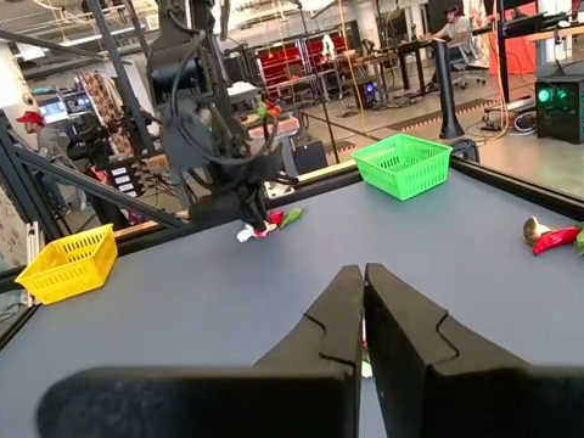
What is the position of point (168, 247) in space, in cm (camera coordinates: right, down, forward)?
(-23.7, 5.5, 77.6)

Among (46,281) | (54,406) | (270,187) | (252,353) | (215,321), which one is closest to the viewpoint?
(54,406)

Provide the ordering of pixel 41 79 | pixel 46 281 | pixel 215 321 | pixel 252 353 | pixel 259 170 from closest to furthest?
1. pixel 252 353
2. pixel 215 321
3. pixel 259 170
4. pixel 46 281
5. pixel 41 79

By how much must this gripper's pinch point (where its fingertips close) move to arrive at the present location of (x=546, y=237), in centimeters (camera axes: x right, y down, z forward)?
(24.9, 0.1, 28.4)

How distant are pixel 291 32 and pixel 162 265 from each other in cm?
390.2

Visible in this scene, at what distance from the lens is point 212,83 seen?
49.3cm

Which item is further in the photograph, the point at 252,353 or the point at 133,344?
the point at 133,344

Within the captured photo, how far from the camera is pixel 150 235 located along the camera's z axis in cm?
81.8

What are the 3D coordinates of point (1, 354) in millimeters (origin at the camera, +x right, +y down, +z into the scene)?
(-392, 184, 556)

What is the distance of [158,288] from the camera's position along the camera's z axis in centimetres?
61.5

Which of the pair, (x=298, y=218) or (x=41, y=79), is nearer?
(x=298, y=218)

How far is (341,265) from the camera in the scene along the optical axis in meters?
0.511

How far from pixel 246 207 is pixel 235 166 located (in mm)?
87

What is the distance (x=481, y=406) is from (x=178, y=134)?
18.91 inches

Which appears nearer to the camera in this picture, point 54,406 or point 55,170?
point 54,406

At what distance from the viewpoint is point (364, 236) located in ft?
1.850

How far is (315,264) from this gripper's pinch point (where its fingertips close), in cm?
43.2

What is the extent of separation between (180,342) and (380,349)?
0.420 meters

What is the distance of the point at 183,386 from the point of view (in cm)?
3.6

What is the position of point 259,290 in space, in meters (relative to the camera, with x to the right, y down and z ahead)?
(-0.041, 0.093, 0.519)

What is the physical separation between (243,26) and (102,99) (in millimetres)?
1511

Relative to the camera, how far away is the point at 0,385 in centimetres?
48.5

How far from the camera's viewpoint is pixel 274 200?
804 millimetres

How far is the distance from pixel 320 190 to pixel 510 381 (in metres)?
0.773

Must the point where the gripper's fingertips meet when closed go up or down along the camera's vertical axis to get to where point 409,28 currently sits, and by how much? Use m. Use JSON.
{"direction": "up", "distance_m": 2.124}

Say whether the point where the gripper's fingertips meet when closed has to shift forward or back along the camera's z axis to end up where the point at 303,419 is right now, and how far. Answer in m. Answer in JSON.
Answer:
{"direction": "back", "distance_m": 0.073}

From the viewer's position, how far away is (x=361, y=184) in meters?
0.786
